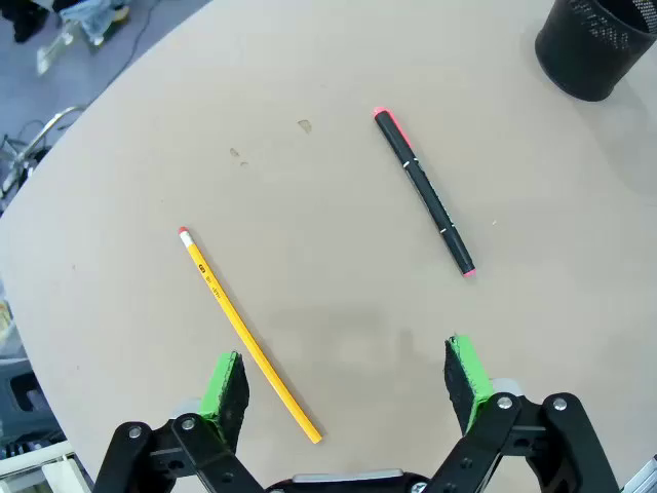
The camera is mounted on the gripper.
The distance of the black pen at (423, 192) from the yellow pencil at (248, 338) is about 15.8 centimeters.
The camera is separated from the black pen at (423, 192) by 24.2 centimeters.
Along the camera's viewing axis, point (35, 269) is 30.4 centimeters out.
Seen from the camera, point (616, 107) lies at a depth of 22.8 centimeters.
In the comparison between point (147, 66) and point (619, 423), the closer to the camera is point (619, 423).
